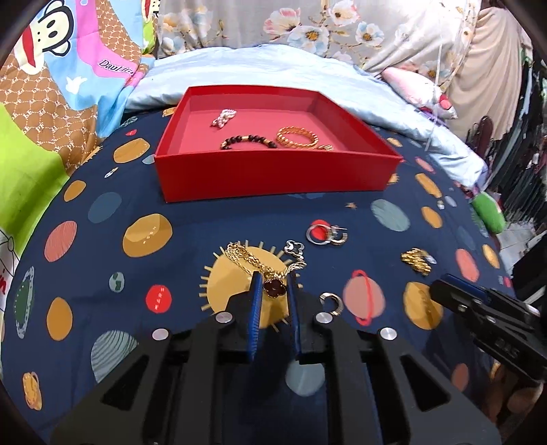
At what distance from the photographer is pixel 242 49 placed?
783 millimetres

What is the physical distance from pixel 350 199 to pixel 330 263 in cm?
8.2

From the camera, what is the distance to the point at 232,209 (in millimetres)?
177

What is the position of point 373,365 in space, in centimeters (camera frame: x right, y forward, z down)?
(3.5, 5.4, 4.9)

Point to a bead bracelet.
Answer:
[248,139]

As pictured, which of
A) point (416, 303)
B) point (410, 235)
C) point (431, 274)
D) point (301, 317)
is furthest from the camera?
point (410, 235)

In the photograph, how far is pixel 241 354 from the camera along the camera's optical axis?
60 millimetres

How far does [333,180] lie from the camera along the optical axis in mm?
196

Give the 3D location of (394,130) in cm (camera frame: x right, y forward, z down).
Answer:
(29.3, 41.5, -22.2)

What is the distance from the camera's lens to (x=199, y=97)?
295mm

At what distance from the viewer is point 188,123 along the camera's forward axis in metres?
0.28

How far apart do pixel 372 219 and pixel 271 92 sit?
0.919ft

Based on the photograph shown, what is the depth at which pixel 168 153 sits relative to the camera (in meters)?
0.17

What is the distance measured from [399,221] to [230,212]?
174 millimetres

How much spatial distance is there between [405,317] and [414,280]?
40 millimetres

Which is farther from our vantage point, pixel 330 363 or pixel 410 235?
pixel 410 235

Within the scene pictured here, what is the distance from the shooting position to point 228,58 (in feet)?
2.13

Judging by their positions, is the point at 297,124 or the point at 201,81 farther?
the point at 201,81
